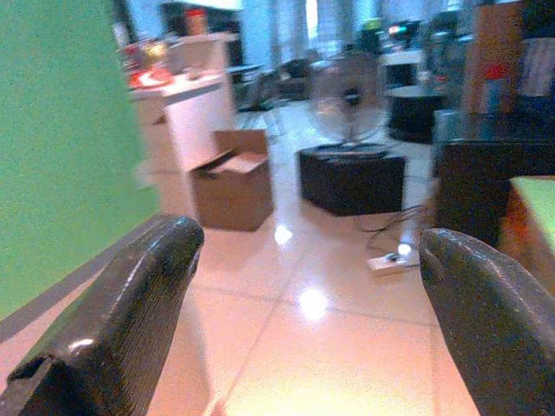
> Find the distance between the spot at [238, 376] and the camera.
1022 mm
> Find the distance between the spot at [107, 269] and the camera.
73 mm
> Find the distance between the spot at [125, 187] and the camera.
563 mm
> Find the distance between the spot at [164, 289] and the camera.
77 mm
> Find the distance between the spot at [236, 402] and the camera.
950 mm
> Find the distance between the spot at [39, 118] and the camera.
431 mm
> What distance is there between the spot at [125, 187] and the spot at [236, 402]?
687 mm
